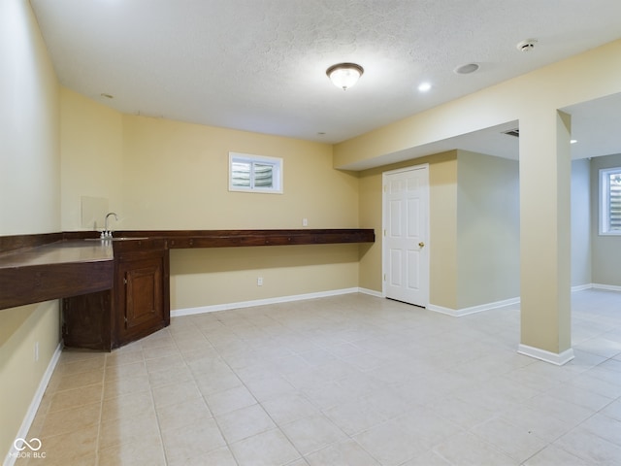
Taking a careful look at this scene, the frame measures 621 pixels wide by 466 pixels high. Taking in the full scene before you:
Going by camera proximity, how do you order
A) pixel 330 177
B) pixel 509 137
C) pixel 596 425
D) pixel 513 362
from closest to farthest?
pixel 596 425 < pixel 513 362 < pixel 509 137 < pixel 330 177

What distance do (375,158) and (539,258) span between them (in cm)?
252

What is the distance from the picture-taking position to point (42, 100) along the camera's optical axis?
2514mm

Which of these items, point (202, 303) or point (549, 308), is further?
point (202, 303)

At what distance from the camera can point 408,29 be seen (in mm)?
2283

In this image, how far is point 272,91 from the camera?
11.0 feet

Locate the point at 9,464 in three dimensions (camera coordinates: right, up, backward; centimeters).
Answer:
(-142, -109, -152)

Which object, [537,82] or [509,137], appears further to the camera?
[509,137]

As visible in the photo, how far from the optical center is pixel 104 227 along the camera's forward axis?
3771 mm

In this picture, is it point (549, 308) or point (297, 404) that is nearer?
point (297, 404)

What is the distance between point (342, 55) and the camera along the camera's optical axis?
2637 millimetres

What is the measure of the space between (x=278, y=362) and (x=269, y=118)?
2.96m

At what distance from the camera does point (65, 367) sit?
2.70 metres

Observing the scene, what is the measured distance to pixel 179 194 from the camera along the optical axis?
14.2 feet

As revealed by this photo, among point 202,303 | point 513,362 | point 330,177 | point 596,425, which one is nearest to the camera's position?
point 596,425

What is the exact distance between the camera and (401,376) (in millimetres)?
2531

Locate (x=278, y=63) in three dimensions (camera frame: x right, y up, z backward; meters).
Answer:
(-0.27, 1.45, -2.77)

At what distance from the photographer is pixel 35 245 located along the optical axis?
7.19ft

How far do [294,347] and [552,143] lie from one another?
2948 mm

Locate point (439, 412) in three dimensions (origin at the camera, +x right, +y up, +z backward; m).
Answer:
(0.81, -1.13, -2.04)

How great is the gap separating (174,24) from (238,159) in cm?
258

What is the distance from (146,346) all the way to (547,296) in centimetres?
374

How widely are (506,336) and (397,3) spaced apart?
329 centimetres
